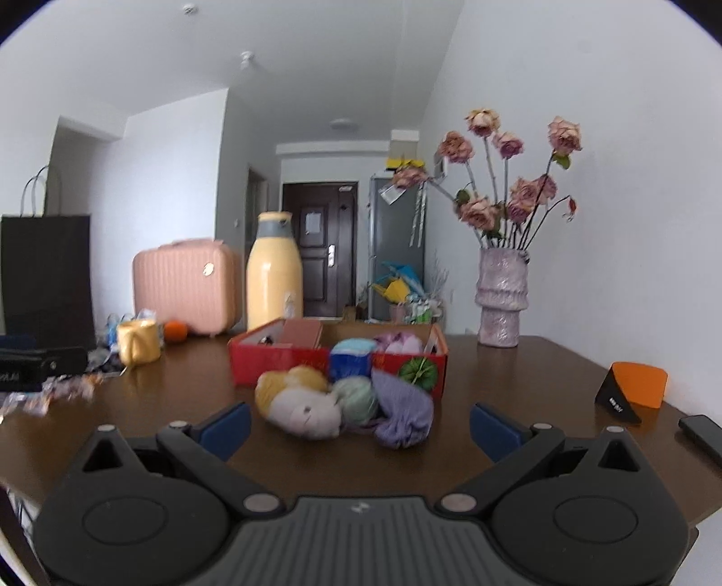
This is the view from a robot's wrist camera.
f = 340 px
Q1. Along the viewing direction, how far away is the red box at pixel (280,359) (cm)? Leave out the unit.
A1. 47.6

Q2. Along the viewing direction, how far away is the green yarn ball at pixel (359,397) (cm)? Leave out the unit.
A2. 38.3

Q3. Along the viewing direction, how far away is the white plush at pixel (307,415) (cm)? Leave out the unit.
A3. 33.1

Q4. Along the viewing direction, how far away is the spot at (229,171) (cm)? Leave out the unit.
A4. 293.8

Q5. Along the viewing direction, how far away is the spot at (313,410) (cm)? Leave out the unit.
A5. 33.8

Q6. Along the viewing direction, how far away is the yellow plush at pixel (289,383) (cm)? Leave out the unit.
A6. 37.6

